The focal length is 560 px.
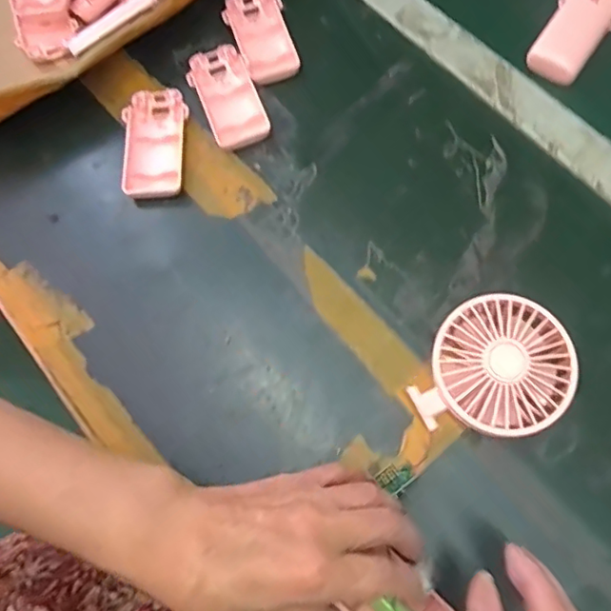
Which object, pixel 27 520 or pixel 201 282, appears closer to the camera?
pixel 27 520

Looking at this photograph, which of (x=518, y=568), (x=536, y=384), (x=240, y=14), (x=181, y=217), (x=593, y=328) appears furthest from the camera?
(x=240, y=14)

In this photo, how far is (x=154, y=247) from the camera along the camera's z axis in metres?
0.445

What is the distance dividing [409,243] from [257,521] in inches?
8.92

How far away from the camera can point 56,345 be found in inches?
16.72

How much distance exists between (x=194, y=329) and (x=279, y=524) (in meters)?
0.171

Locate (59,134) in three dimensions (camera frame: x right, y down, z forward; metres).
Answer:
(-0.208, -0.147, 0.487)

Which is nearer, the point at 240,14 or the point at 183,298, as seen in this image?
the point at 183,298

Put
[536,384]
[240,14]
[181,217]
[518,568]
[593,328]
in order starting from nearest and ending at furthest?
[518,568]
[536,384]
[593,328]
[181,217]
[240,14]

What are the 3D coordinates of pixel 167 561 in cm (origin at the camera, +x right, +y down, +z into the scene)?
(-6.4, 11.9, 28.3)

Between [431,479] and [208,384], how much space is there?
0.538 feet

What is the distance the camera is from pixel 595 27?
45.0cm

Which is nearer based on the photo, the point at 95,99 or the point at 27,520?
the point at 27,520

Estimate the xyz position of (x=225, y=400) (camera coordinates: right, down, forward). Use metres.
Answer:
(-0.054, 0.064, 0.400)

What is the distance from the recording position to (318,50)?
0.485 meters

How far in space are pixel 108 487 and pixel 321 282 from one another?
0.196 m

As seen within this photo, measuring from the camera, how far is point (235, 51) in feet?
1.559

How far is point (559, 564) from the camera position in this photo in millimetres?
350

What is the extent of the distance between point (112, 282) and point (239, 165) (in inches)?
5.25

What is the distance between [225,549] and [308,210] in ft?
0.816

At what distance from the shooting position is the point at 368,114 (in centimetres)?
46.4

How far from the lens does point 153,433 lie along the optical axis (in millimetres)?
396

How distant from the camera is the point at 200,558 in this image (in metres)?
0.283
